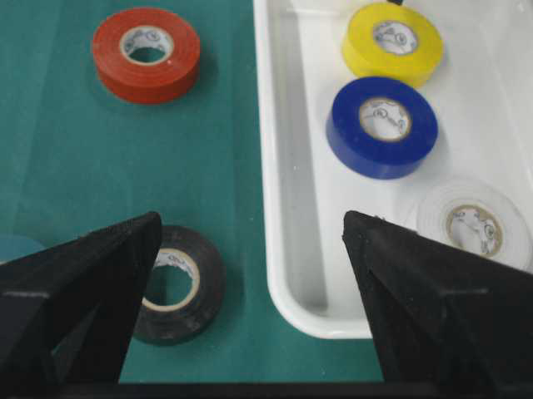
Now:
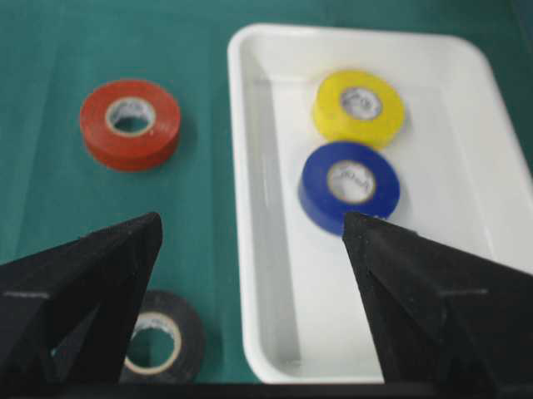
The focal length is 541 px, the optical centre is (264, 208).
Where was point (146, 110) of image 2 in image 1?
[164, 39]
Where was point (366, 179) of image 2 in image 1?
[400, 118]
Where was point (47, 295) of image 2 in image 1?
on the gripper
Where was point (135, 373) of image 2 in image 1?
[151, 310]
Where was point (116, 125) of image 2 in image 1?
[131, 55]
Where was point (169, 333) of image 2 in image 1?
[187, 272]
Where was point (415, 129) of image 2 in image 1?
[453, 67]
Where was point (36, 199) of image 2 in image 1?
[46, 130]
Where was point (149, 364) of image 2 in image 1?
[166, 302]
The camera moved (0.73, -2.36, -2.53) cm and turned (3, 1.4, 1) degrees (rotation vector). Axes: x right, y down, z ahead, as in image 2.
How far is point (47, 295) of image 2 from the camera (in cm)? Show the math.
Same point in image 1: it moves with the camera, so can't triangulate
Depth ≈ 9.0 cm
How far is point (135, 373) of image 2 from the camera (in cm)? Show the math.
Same point in image 1: (151, 310)
Lens distortion: small
With the camera's turn undone = (151, 310) rotated by (-3, -1.4, -1) degrees = (138, 342)
Shift in y = 342 - 373 = -31 px
Pixels from centre = 342 - 208 = 134 px
Depth = (focal length · move down - pixels from centre · move ahead) / shift = (541 · (-2.36) - 134 · (-2.53)) / (-31) = (-1276.76 - (-339.02)) / (-31) = -937.74 / (-31) = 30.2 cm
